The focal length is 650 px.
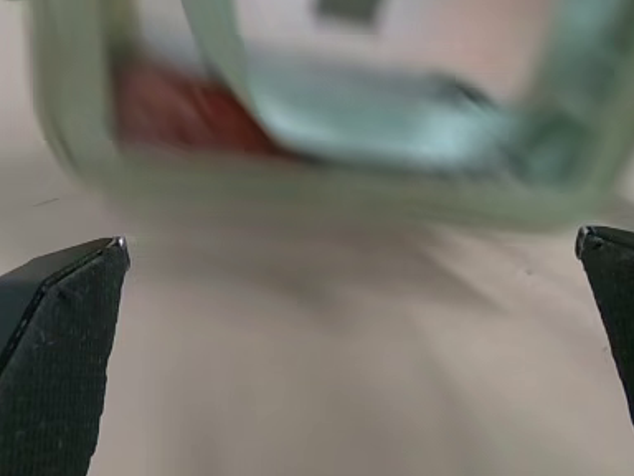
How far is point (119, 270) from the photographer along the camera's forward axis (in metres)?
0.096

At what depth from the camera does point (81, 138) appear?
0.744ft

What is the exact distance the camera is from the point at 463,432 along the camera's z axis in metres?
0.247

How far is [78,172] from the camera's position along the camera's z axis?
236mm

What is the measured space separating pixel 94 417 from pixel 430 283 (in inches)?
10.14

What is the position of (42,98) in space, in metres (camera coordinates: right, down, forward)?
(-0.095, -0.048, 0.219)

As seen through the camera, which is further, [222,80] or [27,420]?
[222,80]

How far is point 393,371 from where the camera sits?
0.270 meters

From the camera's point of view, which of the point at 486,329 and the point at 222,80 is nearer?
the point at 222,80

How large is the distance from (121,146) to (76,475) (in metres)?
0.169

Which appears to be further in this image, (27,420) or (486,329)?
(486,329)

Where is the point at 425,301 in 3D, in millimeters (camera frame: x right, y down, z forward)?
(52, 30, 314)

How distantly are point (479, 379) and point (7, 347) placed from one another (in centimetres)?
23.8

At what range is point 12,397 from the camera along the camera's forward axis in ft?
0.208

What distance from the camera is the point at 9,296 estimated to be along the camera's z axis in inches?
2.89

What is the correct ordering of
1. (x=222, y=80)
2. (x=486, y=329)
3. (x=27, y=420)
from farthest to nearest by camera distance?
(x=486, y=329) → (x=222, y=80) → (x=27, y=420)

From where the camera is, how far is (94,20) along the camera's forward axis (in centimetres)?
20.5

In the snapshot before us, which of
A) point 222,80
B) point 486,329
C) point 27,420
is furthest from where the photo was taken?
point 486,329

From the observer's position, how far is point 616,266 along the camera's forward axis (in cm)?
9.3

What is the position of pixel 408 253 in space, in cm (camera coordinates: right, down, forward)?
(4.8, 0.8, 34.6)

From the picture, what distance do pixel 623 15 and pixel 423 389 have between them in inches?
6.20

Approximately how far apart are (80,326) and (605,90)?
217 millimetres

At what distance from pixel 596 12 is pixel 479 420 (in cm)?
15.6
